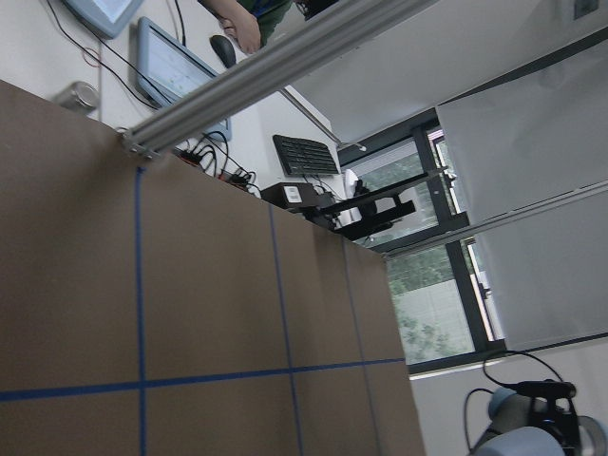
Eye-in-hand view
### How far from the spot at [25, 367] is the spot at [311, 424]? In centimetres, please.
61

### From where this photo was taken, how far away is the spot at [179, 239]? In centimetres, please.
76

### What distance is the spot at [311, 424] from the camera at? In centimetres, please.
94

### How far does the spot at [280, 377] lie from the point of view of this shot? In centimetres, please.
90

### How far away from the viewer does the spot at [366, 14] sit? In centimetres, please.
56

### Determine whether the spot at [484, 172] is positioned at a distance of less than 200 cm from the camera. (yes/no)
no

